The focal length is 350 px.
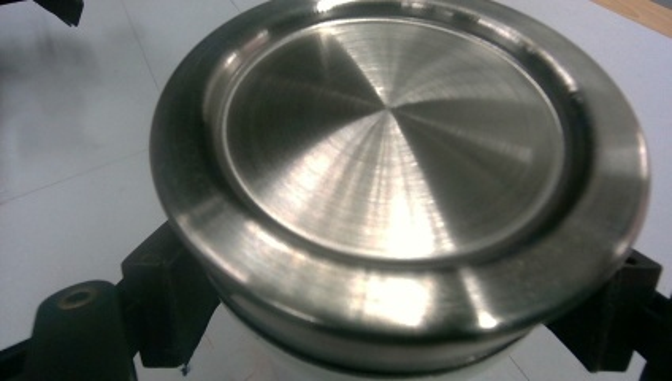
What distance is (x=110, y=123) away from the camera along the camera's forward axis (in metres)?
0.234

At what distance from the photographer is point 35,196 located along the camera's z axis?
0.200 meters

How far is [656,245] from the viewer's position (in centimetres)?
17.9

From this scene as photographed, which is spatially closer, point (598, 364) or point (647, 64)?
point (598, 364)

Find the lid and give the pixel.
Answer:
(397,159)

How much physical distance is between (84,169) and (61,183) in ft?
0.048

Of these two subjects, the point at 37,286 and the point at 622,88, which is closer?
the point at 37,286

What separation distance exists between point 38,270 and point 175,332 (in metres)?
0.159

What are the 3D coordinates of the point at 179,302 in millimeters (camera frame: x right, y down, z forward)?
(-31, 23, 69)

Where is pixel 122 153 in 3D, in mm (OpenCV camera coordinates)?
(-136, -24, 219)

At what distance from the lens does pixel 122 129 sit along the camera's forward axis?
231 mm

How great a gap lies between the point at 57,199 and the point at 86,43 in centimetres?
16.4

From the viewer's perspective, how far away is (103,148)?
0.221 metres

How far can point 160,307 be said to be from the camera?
0.066 metres

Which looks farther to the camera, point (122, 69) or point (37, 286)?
point (122, 69)

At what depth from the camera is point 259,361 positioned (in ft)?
0.491

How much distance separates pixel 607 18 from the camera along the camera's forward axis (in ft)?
1.015
